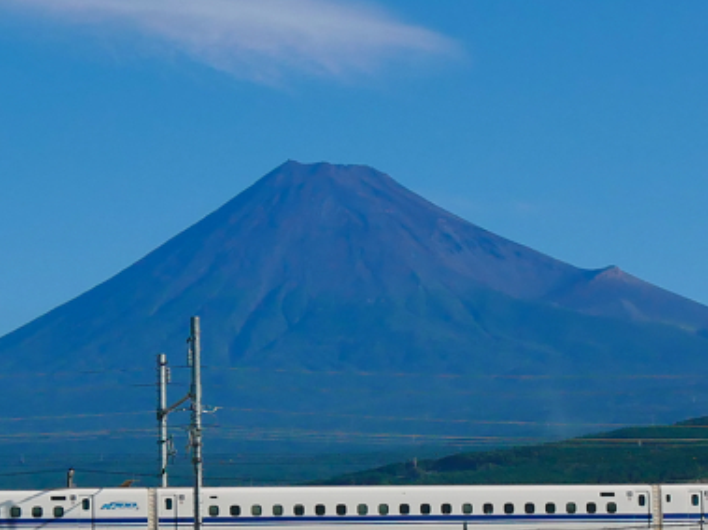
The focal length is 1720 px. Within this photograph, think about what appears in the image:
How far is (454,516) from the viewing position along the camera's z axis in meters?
77.6

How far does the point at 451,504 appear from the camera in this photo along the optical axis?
78.0 meters

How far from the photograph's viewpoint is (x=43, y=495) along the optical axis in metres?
76.3

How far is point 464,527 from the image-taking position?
75917 mm

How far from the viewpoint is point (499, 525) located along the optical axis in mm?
77155

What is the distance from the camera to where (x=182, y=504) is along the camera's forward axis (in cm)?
7695

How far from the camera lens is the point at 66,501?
7705cm
